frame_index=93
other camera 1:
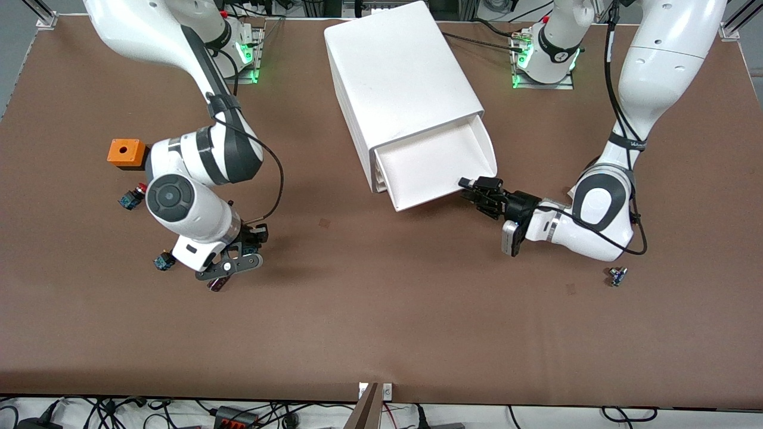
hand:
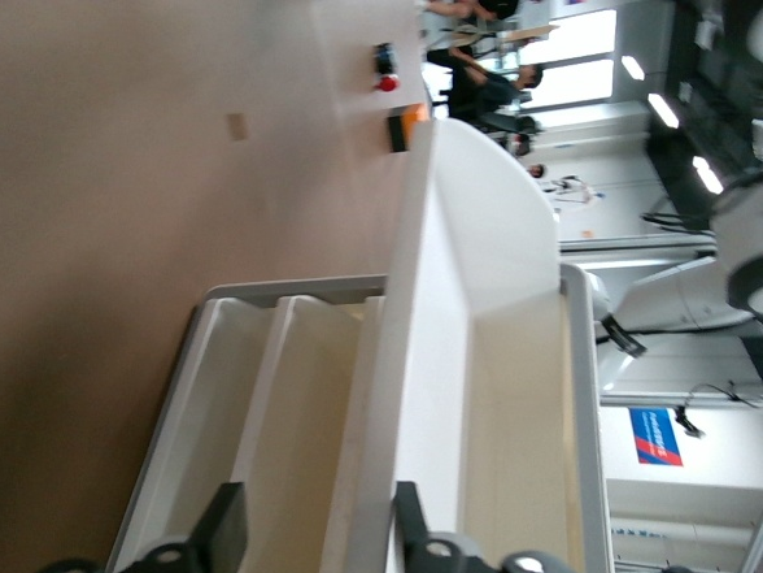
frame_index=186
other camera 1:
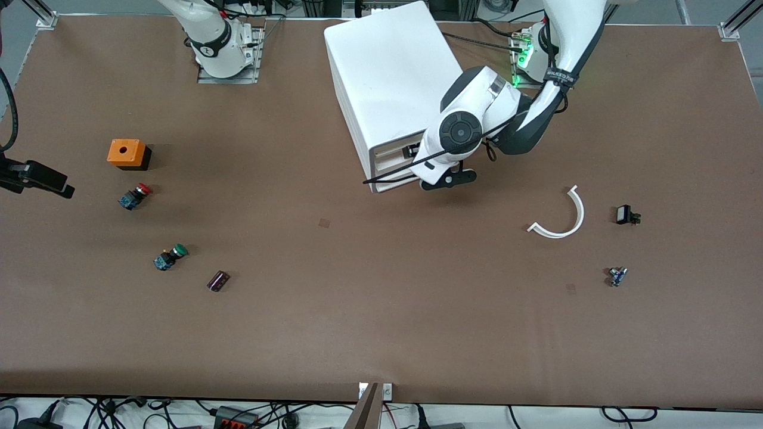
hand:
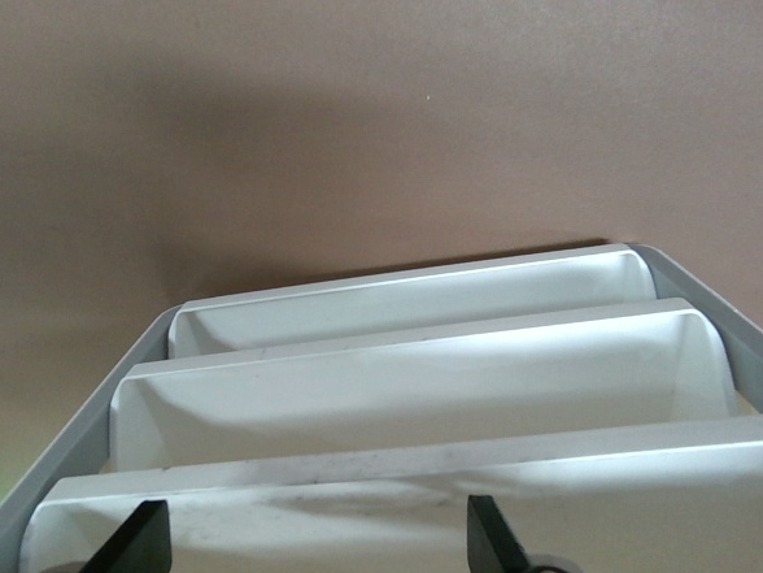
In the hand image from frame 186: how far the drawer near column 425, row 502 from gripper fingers 3.4 centimeters.
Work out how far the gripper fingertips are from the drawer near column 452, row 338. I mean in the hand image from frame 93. 16.6 centimeters.
